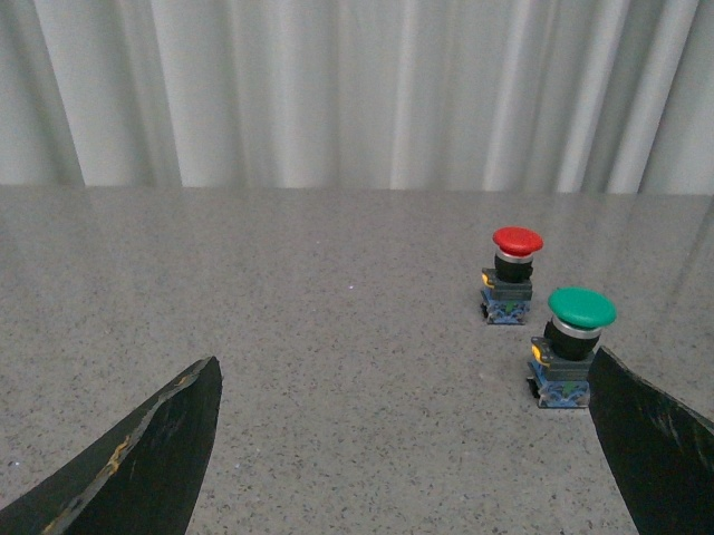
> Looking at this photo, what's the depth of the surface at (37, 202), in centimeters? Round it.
63 cm
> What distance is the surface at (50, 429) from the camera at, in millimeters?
272 mm
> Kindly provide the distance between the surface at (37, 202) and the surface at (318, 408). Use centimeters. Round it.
58 cm
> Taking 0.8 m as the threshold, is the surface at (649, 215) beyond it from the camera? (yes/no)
no
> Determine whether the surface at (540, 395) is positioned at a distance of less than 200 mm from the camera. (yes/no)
no
